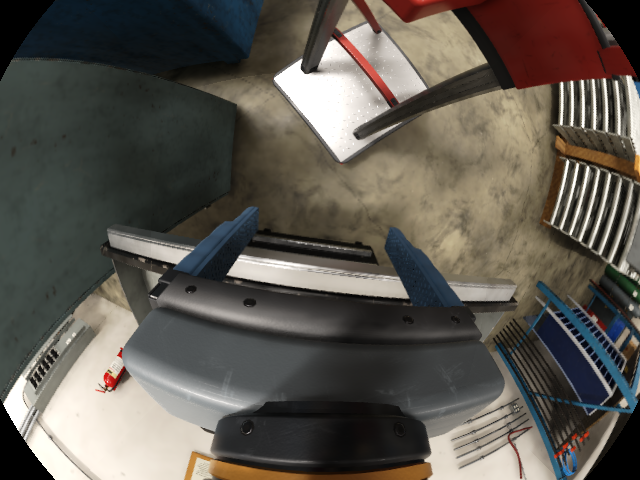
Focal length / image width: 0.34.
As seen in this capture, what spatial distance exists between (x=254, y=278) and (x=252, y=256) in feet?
0.079

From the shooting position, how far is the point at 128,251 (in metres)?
0.199

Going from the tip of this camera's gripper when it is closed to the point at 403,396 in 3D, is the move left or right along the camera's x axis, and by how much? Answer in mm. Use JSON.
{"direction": "right", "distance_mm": 18}

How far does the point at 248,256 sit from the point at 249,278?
2.5 cm

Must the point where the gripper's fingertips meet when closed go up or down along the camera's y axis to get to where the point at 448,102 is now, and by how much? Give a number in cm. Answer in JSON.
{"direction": "up", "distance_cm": 28.0}

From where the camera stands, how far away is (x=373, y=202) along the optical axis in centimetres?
118.0

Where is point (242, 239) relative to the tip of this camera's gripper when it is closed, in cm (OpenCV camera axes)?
(-6.5, 1.1, -4.5)

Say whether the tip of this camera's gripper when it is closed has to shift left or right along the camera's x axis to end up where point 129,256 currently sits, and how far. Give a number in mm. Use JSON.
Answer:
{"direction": "left", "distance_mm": 244}

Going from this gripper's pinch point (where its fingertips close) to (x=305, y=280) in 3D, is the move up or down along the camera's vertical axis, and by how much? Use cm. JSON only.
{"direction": "down", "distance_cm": 5.1}

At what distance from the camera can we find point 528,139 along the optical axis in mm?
913

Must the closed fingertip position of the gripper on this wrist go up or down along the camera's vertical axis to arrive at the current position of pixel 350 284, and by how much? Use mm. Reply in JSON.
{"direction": "down", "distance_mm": 55}

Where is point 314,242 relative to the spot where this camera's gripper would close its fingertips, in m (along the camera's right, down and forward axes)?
(-0.029, 0.023, 0.803)

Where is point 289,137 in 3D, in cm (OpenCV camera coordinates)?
(-16.1, -54.0, 103.9)

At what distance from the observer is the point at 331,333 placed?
0.064 m

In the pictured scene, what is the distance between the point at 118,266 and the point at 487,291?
521 mm

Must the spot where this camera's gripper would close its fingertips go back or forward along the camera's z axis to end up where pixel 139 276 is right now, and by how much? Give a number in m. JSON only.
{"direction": "forward", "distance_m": 0.068}

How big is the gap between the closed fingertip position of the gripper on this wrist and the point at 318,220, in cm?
103.0

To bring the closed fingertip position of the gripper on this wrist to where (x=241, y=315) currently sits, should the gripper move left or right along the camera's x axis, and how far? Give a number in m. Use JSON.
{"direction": "left", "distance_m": 0.029}

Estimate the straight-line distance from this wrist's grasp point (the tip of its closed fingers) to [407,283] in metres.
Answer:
0.096

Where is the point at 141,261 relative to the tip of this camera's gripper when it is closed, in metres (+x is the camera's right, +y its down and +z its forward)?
(-0.219, 0.038, -0.012)
